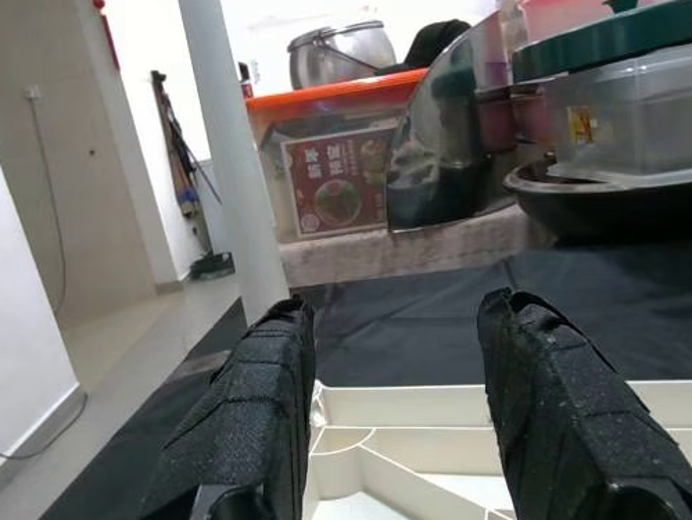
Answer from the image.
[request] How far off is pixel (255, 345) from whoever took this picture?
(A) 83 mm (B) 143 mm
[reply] A
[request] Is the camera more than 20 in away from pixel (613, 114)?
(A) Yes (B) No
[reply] A
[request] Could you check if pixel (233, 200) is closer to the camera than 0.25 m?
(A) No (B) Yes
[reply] A
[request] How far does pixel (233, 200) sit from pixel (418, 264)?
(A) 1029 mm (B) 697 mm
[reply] B
